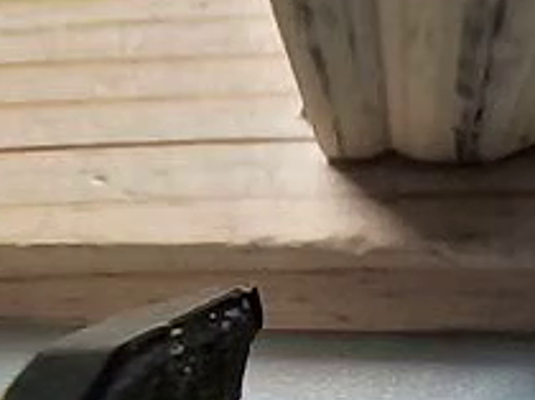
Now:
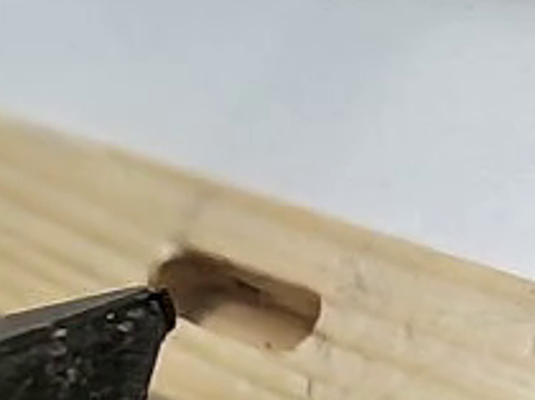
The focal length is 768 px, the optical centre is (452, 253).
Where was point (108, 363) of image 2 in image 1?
on the gripper
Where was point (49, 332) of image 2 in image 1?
on the gripper
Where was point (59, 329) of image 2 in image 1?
on the gripper
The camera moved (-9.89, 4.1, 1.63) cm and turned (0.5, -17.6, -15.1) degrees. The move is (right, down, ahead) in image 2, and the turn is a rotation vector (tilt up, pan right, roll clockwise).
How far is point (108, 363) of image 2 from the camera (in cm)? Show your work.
Same point in image 1: it moves with the camera, so can't triangulate
Depth by eye: about 8.7 cm
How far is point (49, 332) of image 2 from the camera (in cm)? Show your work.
Same point in image 1: it moves with the camera, so can't triangulate
Depth by eye: about 7.8 cm
